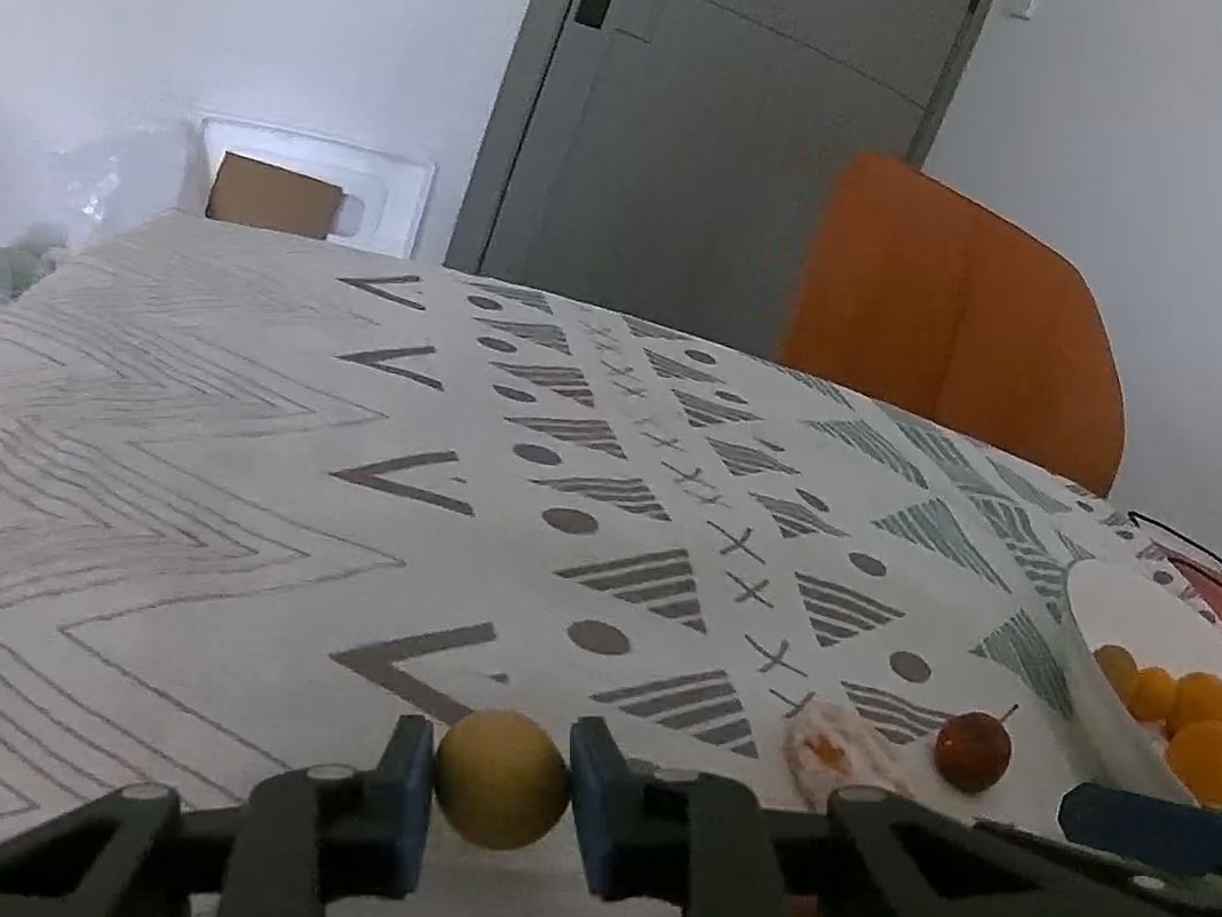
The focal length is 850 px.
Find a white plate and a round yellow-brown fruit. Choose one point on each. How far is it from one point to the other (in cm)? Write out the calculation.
White plate: at (1116, 605), depth: about 32.7 cm
Round yellow-brown fruit: at (499, 781), depth: about 12.9 cm
Difference across the image: about 28.7 cm
Depth difference = 32.7 - 12.9 = 19.8 cm
Distance = sqrt(difference across the image^2 + depth difference^2) = sqrt(28.7^2 + 19.8^2) = 34.9 cm
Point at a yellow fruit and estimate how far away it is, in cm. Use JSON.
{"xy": [1211, 760], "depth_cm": 23.4}
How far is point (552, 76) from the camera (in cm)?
143.5
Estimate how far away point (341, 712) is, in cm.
18.6
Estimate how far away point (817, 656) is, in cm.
26.9
